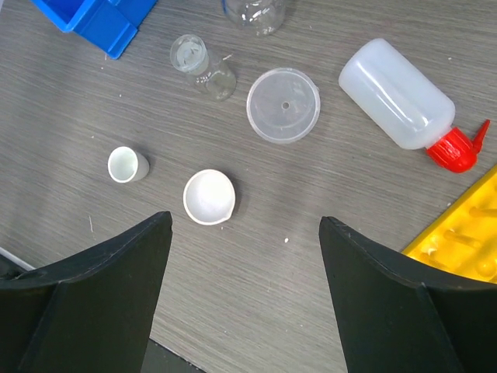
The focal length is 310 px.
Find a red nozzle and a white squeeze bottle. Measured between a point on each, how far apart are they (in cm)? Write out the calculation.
Red nozzle: pixel (457, 147), depth ≈ 27.0 cm
White squeeze bottle: pixel (396, 93), depth ≈ 27.9 cm
Gap in the image plane ≈ 7.2 cm
Depth gap = 27.9 − 27.0 = 0.9 cm
Distance = √(gap in the image plane² + depth gap²) = √(7.2² + 0.9²) = 7.3 cm
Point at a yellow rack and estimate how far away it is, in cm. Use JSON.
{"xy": [467, 233], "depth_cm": 28.9}
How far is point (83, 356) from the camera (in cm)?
7.5
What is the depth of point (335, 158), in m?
0.342
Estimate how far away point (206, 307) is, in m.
0.375
